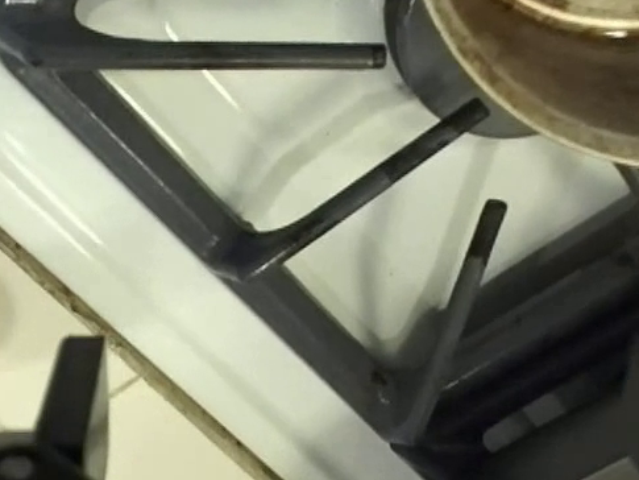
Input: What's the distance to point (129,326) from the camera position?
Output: Its depth is about 35.5 centimeters.
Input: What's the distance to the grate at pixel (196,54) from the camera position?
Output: Its depth is about 27.4 centimeters.
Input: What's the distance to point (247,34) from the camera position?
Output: Its depth is about 32.7 centimeters.
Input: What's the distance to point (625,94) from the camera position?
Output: Its depth is about 26.1 centimeters.
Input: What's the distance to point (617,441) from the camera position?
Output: Its depth is about 32.4 centimeters.
